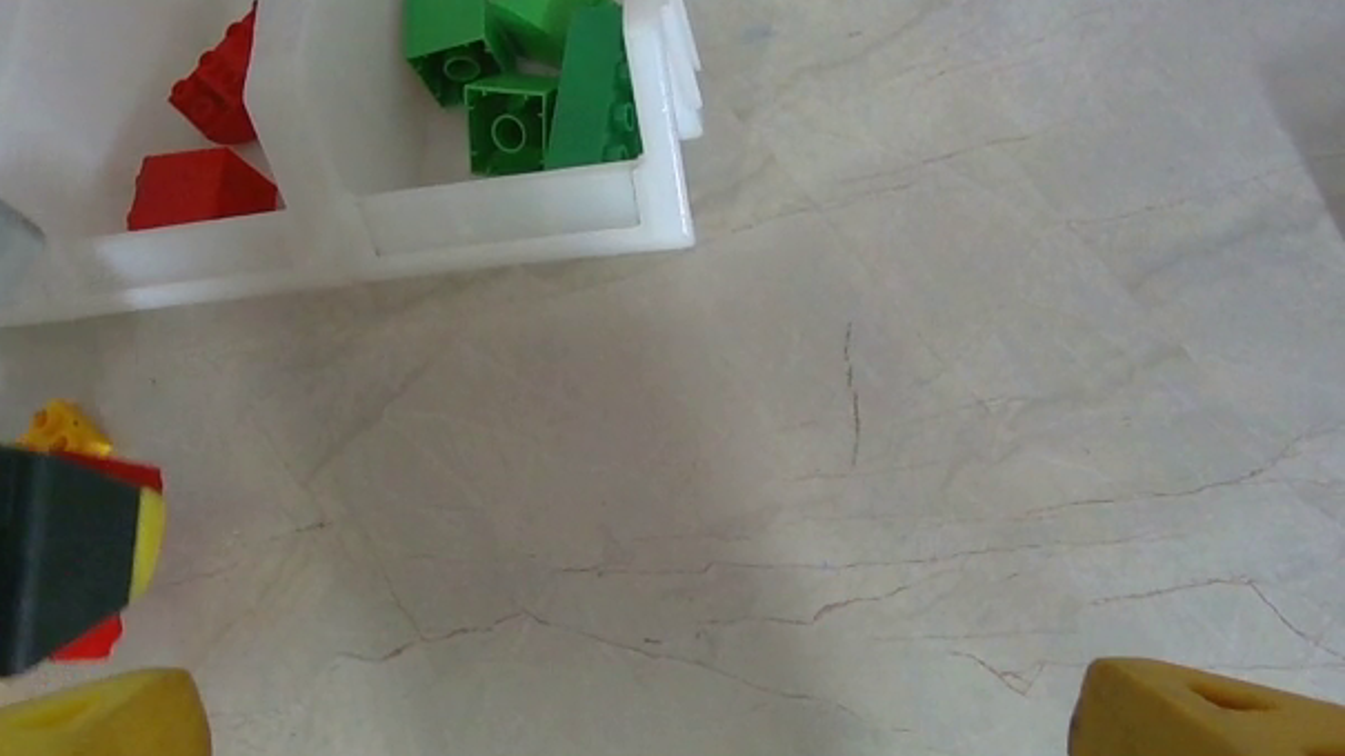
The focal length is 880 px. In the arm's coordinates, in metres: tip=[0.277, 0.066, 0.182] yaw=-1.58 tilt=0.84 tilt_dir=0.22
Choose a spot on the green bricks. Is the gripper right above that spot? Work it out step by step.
Green bricks: pixel (523, 47)
Going straight down, the gripper lands at: (782, 705)
Gap right in the picture ≈ -0.078 m
Gap up in the picture ≈ 0.230 m
Picture right, in the arm's axes = (cos(yaw), sin(yaw)) = (cos(-1.58), sin(-1.58)) = (-0.009, -1.000)
Picture up, in the arm's axes = (-sin(yaw), cos(yaw)) = (1.000, -0.009)
Move = gap right * picture right + gap up * picture up = -0.078 * (-0.009, -1.000) + 0.230 * (1.000, -0.009) = (0.231, 0.076) m
Goal = tip + move = (0.277, 0.066) + (0.231, 0.076) = (0.508, 0.142) m
Distance to move = sqrt(0.231^2 + 0.076^2) = 0.243 m
Lined up (within 0.02 m)? 0.243 >= 0.02, so no
